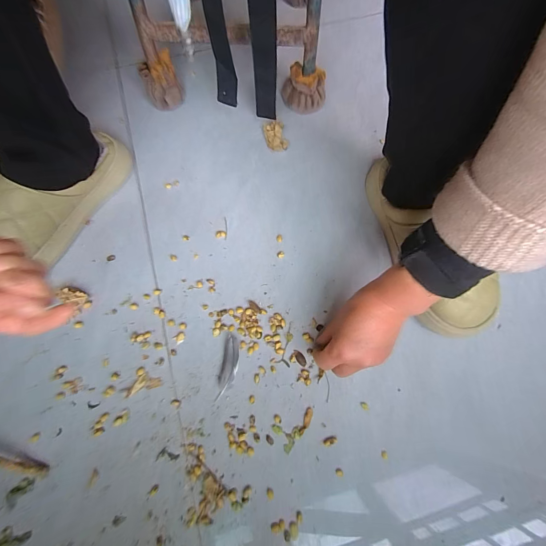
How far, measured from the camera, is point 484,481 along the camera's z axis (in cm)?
34.4

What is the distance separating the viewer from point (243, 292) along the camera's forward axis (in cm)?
41.2

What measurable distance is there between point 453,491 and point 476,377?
135 millimetres

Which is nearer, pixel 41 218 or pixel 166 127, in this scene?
pixel 41 218

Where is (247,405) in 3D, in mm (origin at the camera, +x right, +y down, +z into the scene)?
(-32, 164, 368)

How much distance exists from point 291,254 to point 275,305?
0.079 meters

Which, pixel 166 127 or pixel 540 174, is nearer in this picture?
pixel 540 174

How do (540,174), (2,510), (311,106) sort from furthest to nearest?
(311,106), (2,510), (540,174)

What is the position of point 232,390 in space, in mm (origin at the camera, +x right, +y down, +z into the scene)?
(-50, 147, 373)

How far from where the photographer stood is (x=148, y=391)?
1.223 feet

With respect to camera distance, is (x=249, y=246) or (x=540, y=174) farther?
(x=249, y=246)

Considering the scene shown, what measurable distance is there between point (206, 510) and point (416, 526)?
9.32 inches

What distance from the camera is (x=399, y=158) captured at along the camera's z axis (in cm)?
29.5

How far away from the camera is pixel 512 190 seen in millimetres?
180

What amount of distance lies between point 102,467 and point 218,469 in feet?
0.435

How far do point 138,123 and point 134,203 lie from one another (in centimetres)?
16.3

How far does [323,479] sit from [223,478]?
11.5 centimetres

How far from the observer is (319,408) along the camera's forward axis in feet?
1.205

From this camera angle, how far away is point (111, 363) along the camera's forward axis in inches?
15.02

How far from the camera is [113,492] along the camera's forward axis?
0.338 metres

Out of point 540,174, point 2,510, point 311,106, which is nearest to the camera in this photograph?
point 540,174

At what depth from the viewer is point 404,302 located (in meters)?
0.282

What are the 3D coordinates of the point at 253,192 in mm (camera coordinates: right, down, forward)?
(-31, -125, 461)
